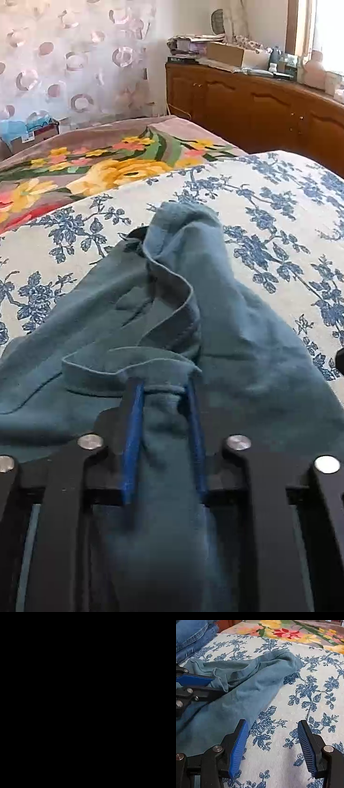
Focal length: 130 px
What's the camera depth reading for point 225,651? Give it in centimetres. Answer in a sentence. That's 28.5 centimeters.
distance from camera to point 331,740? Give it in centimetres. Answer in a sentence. I'd estimate 14.1 centimeters.
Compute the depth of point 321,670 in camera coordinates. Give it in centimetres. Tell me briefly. 21.6 centimeters, roughly.
